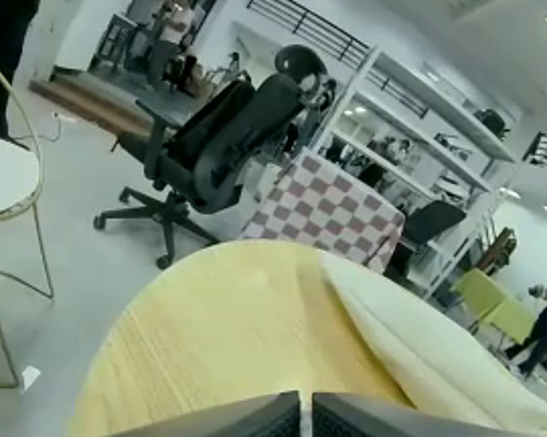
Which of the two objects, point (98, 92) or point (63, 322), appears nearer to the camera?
point (63, 322)

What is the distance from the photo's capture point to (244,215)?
252.1 centimetres

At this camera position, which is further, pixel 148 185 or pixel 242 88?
pixel 148 185

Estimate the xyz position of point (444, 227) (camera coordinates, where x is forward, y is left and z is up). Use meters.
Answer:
(1.628, -0.998, -0.041)

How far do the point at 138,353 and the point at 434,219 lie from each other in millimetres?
1935

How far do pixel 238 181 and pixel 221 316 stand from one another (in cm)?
125.5

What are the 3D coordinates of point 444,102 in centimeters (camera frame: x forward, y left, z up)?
(259.3, -160.6, 114.8)

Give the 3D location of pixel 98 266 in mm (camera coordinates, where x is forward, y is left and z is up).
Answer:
(1194, 736, -188)

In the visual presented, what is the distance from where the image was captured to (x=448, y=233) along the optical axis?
3.33 m

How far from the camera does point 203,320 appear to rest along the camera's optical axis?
18.6cm

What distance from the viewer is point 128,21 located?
11.826ft

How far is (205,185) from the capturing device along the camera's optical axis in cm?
129.7

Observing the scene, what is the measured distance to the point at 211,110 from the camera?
1.29 metres

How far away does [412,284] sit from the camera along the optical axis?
338.0 centimetres

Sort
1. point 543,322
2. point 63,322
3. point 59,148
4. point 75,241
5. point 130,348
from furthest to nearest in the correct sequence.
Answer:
point 543,322 > point 59,148 > point 75,241 > point 63,322 > point 130,348

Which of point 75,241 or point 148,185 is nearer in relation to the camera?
point 75,241

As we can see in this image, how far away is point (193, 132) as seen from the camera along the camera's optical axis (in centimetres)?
130.4

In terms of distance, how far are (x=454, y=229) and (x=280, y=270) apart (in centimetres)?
366.4

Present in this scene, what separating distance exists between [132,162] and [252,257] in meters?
2.29

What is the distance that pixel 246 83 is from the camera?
126.7 centimetres

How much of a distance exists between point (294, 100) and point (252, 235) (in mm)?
670

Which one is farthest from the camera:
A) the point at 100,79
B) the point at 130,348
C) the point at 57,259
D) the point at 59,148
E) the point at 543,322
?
the point at 100,79

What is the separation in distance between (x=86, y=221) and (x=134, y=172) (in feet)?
2.69
